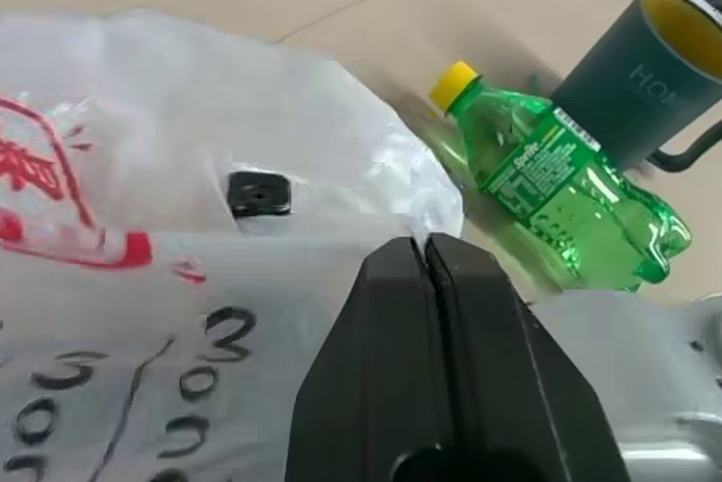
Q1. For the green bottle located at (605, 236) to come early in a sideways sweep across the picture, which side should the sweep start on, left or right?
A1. right

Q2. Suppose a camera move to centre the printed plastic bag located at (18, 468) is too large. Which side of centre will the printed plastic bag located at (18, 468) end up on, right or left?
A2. right

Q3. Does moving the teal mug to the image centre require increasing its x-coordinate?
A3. no

